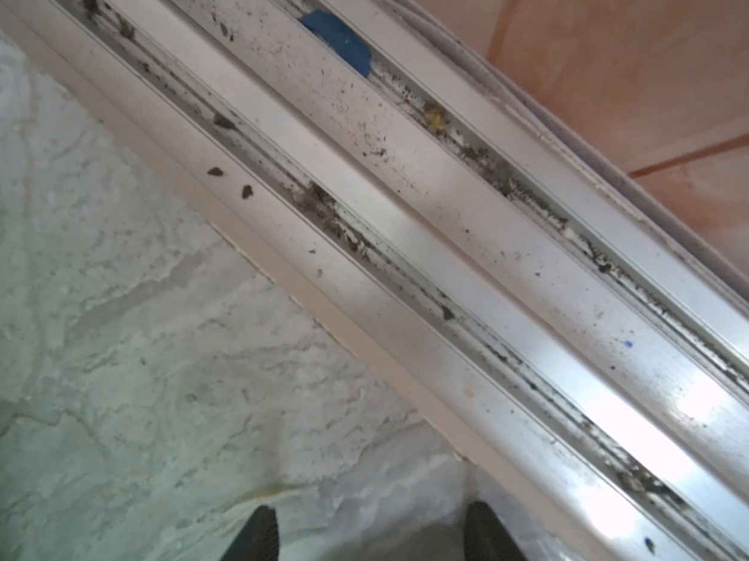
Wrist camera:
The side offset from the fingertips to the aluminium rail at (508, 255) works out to 5 cm right.
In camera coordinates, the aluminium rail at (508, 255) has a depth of 13 cm.
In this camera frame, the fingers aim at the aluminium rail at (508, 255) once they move up.
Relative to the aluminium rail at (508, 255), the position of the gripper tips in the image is lower.
